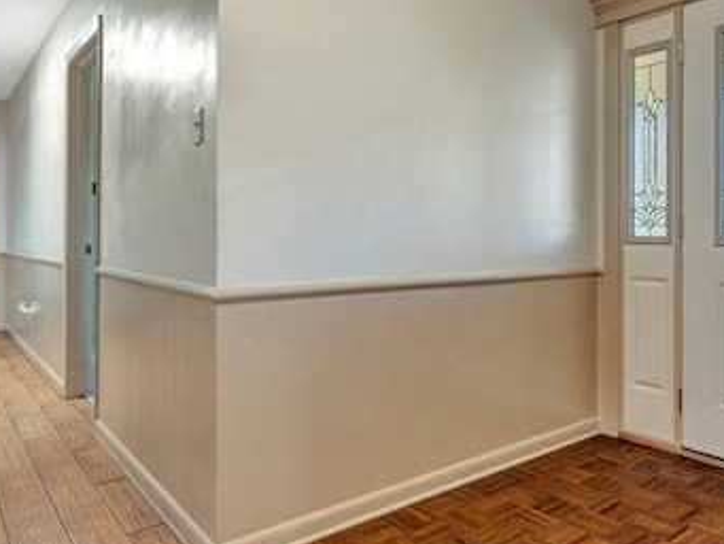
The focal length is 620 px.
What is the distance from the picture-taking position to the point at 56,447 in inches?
126

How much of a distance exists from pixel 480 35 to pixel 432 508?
189cm

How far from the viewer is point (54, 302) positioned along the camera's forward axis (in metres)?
4.38

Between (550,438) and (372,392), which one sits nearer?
(372,392)

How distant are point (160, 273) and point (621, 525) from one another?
6.18ft

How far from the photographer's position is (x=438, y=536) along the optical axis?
2.10 metres

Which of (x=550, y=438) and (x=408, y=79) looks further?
(x=550, y=438)

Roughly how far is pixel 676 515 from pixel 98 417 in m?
2.67

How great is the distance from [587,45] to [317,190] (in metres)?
1.73

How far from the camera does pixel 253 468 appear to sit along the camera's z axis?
2.02 metres

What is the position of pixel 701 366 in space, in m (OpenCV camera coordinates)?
(1.51, 0.42, 2.57)

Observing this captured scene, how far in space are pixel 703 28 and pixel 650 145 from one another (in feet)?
1.85

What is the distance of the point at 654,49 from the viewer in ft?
8.89

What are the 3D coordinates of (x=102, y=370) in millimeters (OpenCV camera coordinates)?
(-1224, 467, 3240)

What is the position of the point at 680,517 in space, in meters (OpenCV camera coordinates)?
(1.14, 0.87, 2.12)

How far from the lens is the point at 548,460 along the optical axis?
2719 millimetres

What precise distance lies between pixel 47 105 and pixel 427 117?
344 cm

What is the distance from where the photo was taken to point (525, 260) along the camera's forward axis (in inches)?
106

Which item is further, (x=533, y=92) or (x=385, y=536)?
(x=533, y=92)

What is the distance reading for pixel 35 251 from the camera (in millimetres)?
5187

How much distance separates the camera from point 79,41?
3.65 metres
